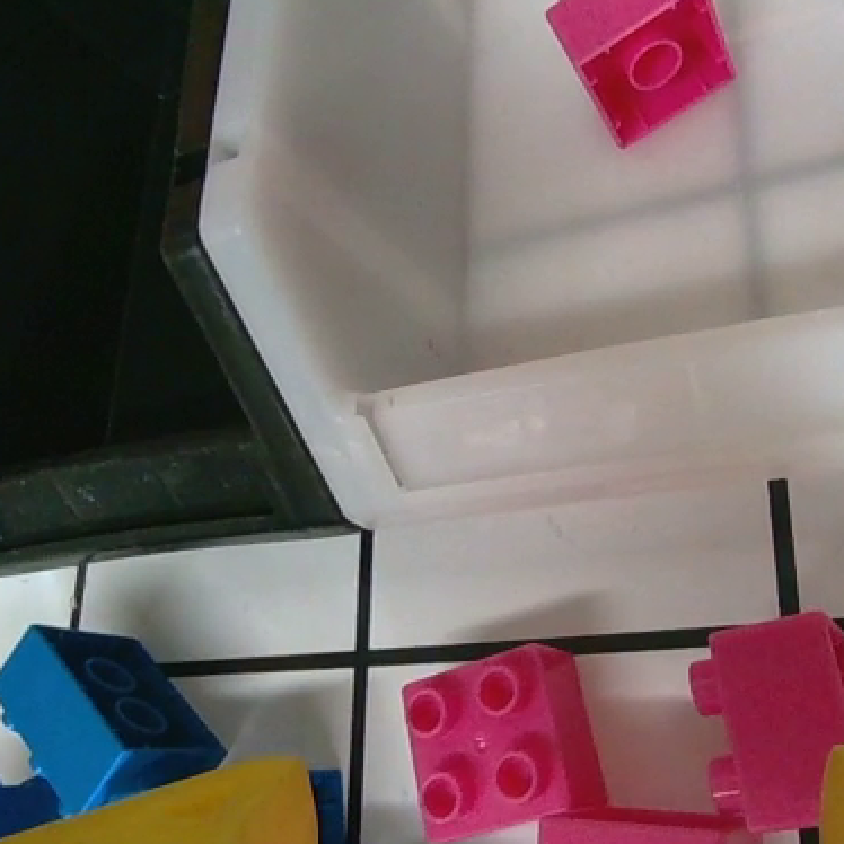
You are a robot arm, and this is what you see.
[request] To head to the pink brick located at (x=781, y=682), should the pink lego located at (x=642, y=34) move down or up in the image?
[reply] down
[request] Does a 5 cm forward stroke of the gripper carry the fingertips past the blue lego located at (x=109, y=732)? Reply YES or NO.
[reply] NO
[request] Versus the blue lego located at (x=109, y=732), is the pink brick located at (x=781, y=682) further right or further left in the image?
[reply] right
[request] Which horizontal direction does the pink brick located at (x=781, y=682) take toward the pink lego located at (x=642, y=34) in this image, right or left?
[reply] left
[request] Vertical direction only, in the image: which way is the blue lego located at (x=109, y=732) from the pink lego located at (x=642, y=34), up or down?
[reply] down
